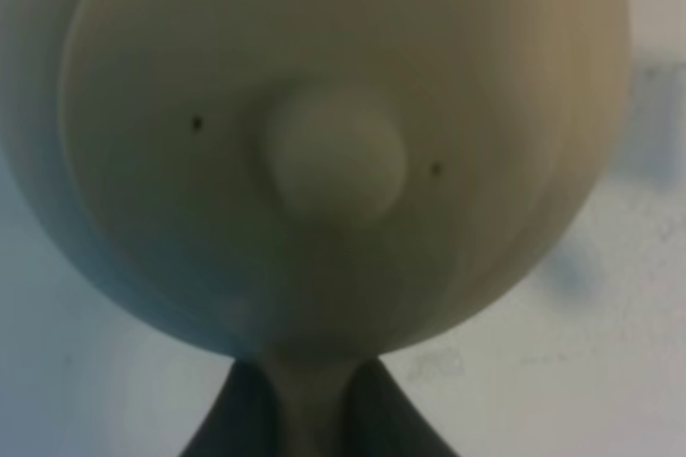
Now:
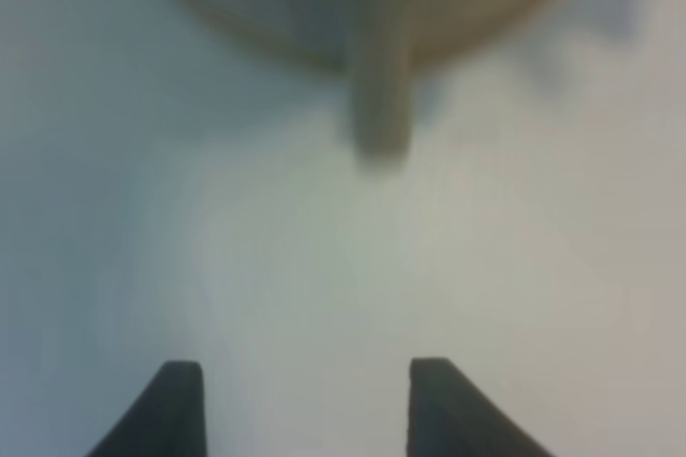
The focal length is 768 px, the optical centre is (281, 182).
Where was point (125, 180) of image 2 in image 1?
[54, 375]
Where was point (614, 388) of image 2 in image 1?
out of view
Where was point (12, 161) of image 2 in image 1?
out of view
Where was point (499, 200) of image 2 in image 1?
[465, 402]
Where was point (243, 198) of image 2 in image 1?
[185, 394]
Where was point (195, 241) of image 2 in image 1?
[131, 441]
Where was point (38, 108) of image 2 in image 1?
out of view
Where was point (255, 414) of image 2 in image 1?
out of view
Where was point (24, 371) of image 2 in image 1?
out of view
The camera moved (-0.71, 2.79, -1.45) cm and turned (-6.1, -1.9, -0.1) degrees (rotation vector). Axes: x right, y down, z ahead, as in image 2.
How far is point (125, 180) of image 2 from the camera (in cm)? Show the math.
In image 1: (54, 375)
Lens distortion: small
Corrected for the turn = (54, 375) rotated by (6.1, 1.9, 0.1) degrees = (86, 288)
Shift in y = 288 - 180 = 108 px
Pixels from centre = 288 - 182 = 106 px
Depth = (focal length · move down - pixels from centre · move ahead) / shift = (768 · 2.79 - 106 · (-1.45)) / 108 = (2142.72 - (-153.7)) / 108 = 2296.42 / 108 = 21.3 cm
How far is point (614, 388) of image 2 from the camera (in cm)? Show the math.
In image 1: out of view, so can't triangulate
Depth by eye ≈ 22.4 cm
